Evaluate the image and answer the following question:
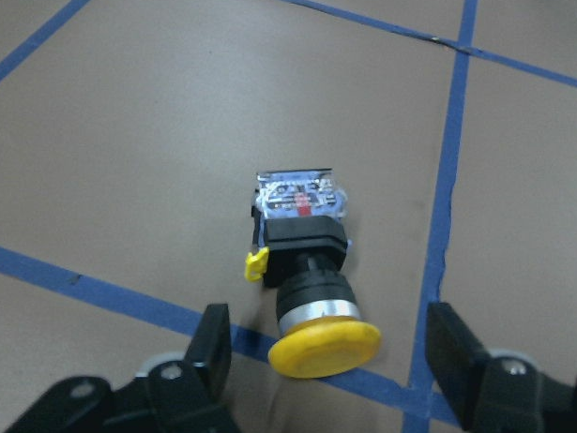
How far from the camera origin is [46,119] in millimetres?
219

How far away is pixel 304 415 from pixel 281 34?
0.229m

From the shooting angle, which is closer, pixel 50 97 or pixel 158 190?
pixel 158 190

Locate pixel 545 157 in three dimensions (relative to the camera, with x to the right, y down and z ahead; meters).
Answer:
(0.146, -0.033, 0.246)

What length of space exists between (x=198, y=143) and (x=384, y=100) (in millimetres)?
113

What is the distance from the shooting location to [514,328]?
18.2 centimetres

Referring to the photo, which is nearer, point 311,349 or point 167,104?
point 311,349

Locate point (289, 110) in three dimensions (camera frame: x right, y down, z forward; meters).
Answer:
(0.001, -0.059, 0.243)

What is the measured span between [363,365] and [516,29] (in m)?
0.291

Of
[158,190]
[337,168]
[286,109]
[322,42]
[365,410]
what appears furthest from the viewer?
[322,42]

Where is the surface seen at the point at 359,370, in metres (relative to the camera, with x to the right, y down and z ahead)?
(0.027, 0.058, 0.165)

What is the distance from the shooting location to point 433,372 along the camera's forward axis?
5.76 inches

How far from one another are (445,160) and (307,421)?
152mm

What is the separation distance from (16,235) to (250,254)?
99 millimetres

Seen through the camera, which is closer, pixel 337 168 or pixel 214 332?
pixel 214 332

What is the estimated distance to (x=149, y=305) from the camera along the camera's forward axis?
17.0 cm

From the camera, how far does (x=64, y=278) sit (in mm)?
172

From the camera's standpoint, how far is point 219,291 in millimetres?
176

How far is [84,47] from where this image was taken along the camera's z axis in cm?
25.4

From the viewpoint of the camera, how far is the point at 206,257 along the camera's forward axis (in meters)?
0.185

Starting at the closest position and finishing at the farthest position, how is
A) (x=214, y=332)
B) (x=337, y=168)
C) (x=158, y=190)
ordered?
(x=214, y=332) → (x=158, y=190) → (x=337, y=168)

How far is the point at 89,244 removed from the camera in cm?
18.2

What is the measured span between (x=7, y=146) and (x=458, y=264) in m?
0.215
